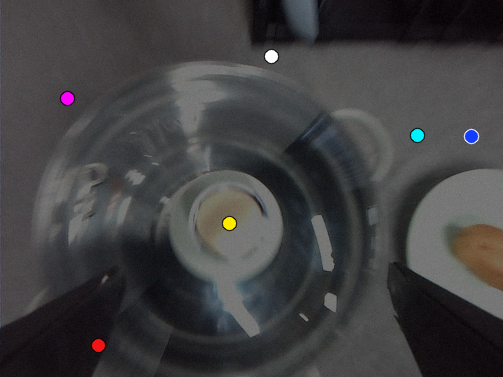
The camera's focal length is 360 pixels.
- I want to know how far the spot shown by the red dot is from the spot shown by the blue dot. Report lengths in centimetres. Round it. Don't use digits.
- Forty-nine centimetres.
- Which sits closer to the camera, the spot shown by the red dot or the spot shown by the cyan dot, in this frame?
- The spot shown by the red dot.
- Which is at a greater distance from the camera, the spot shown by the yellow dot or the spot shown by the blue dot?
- The spot shown by the blue dot.
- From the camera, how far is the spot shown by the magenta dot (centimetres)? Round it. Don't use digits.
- Forty-one centimetres.
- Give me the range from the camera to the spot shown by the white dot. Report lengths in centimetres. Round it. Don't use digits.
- Forty-four centimetres.
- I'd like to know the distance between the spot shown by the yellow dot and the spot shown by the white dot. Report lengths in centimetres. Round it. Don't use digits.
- Thirty centimetres.
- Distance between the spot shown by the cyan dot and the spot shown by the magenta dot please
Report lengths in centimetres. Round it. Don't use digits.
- Forty-two centimetres.
